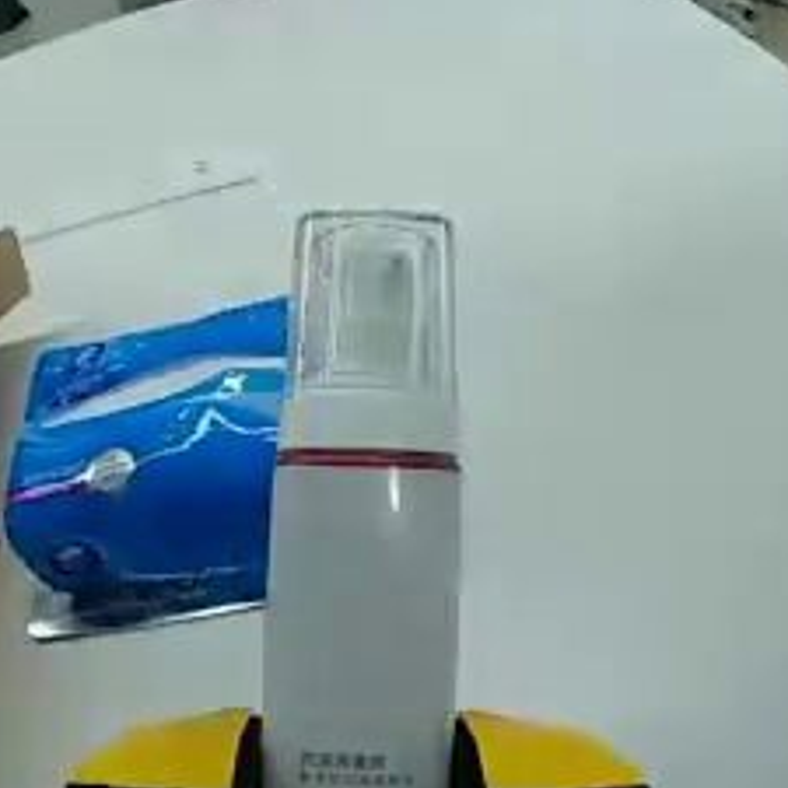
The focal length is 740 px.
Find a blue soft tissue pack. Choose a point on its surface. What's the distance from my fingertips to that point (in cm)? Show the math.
Where the fingertips would meet: pixel (395, 689), depth ≈ 12.8 cm
Blue soft tissue pack: pixel (148, 439), depth ≈ 24.3 cm
Ahead = object depth - fingertip depth = 24.3 - 12.8 = 11.5 cm
Right of the fingertips ≈ -7.3 cm
Down from the fingertips ≈ -3.8 cm
Total distance = √(ahead² + right² + down²) = √(11.5² + (-7.3)² + (-3.8)²) = 14.1 cm
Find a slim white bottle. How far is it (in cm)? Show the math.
Location: (365, 520)
Opposite edges: (269, 585), (455, 591)
Apparent size = √((455 - 269)² + (591 - 585)²) = 186 px
Actual size ≈ 2.6 cm
Depth = focal length · actual size / apparent size = 740 · 2.6 / 186 = 10.3 cm
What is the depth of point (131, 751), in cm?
8.8
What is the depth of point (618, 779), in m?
0.081
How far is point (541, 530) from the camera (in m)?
0.260
